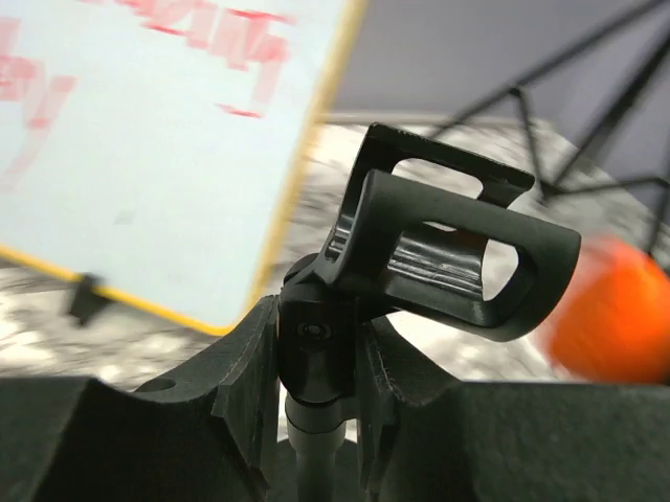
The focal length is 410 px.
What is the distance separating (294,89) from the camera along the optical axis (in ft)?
0.850

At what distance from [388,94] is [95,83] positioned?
444mm

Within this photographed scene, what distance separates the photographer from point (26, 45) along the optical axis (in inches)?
10.51

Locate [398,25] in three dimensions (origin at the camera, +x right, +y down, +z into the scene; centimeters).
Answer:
(7.9, -30.4, 53.7)

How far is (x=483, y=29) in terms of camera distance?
59.3 cm

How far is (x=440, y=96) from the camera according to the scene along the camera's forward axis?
26.04 inches

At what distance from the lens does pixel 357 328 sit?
11.0 centimetres

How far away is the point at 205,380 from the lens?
0.075 meters

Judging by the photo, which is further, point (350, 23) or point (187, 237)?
point (187, 237)

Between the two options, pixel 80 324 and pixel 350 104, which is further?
pixel 350 104

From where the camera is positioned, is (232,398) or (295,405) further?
(295,405)

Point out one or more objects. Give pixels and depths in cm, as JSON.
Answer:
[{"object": "marble table", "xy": [115, 340], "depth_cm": 28.9}, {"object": "black mic holder", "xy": [449, 261], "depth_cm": 10.1}, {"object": "wood-framed whiteboard", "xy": [157, 157], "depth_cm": 27.1}]

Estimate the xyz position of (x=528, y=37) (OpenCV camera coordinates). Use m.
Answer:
(0.297, -0.343, 0.635)

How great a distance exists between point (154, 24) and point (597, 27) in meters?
0.727

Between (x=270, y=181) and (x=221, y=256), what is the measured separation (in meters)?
0.061

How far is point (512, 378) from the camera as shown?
0.355m

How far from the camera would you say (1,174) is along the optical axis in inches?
10.99

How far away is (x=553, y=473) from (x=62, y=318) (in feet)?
1.108
